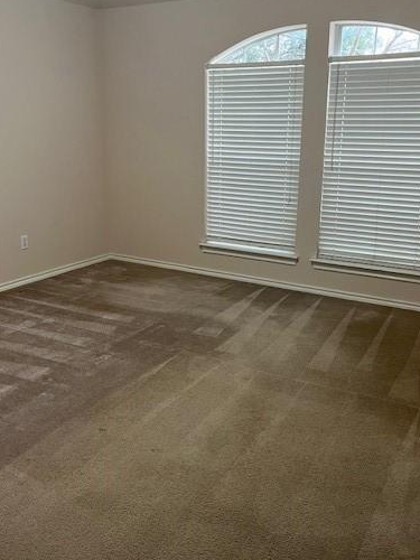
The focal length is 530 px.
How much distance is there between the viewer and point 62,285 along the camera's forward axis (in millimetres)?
4710

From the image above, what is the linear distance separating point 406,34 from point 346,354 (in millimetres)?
2389

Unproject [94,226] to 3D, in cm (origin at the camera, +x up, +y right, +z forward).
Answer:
(55, -118, 542)

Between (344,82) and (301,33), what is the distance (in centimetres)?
57

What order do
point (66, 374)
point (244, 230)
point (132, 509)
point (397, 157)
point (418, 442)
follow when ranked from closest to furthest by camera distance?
point (132, 509) → point (418, 442) → point (66, 374) → point (397, 157) → point (244, 230)

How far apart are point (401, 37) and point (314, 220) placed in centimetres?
151

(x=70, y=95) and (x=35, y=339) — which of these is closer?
(x=35, y=339)

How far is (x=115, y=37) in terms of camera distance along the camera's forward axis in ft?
16.4

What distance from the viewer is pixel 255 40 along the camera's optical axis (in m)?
4.40

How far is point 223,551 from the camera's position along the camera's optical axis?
1818mm

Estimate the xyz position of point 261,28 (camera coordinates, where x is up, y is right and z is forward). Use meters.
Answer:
(2.04, 0.42, 4.24)

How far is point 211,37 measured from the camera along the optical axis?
4.49m

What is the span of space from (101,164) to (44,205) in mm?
863

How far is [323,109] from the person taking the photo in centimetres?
417

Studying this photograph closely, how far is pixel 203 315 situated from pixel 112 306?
74 centimetres

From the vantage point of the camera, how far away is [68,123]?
4.89 metres

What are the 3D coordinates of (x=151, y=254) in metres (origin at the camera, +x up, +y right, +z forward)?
(0.26, -0.59, 5.38)

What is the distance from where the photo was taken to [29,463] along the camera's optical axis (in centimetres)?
226

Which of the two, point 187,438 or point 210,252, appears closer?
point 187,438

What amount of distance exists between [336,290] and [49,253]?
2.62 metres

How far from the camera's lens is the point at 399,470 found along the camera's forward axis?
2.24m

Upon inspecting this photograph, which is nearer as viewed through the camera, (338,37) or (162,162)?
(338,37)

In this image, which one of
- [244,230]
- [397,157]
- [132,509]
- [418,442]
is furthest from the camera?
[244,230]
